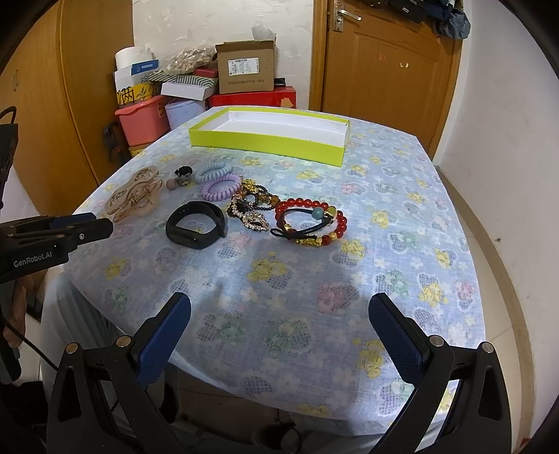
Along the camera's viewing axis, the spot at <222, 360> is 13.0 cm out.
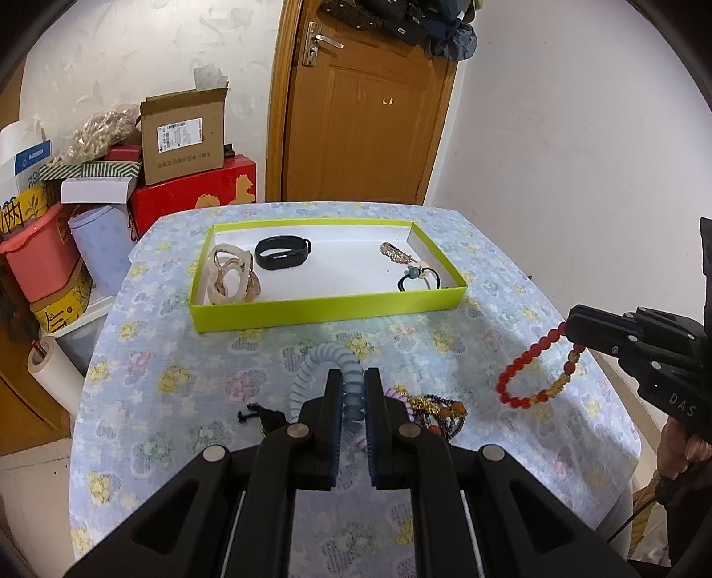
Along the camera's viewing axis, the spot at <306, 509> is 13.5 cm out.
